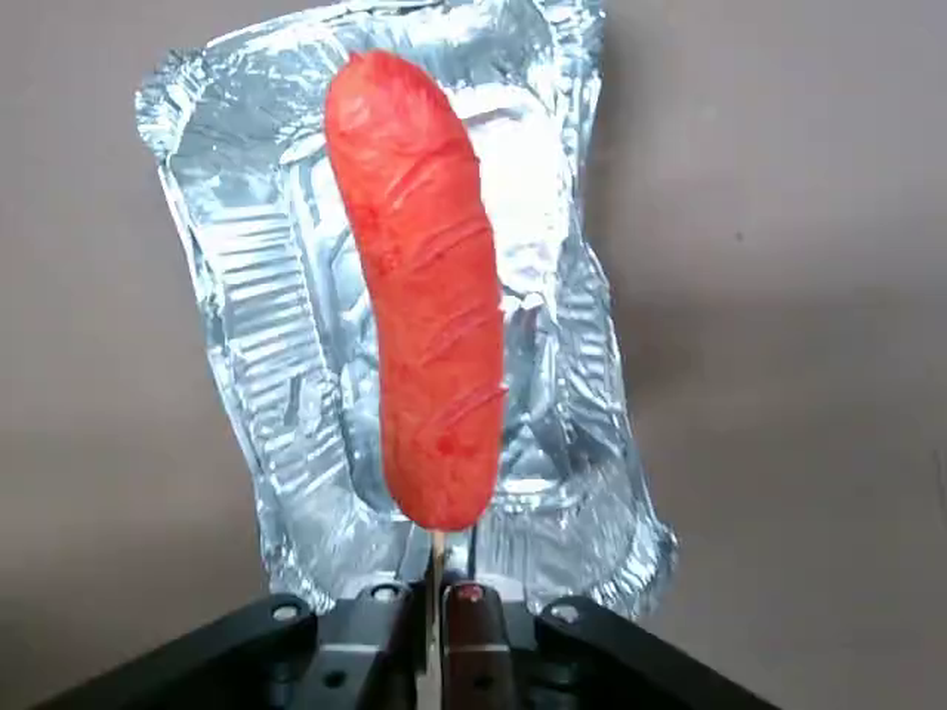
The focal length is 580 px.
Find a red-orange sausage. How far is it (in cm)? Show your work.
Pixel: (419, 296)
Endpoints: (385, 52), (469, 527)
Apparent size = sqrt((469 - 385)^2 + (527 - 52)^2) = 482 px
True size: about 9.3 cm
Distance from the camera = focal length * true size / apparent size = 580 * 9.3 / 482 = 11.2 cm
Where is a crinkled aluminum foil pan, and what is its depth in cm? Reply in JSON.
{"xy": [252, 324], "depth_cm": 22.3}
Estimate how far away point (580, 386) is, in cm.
21.1
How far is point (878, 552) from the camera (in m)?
0.237
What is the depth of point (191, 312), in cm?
26.4
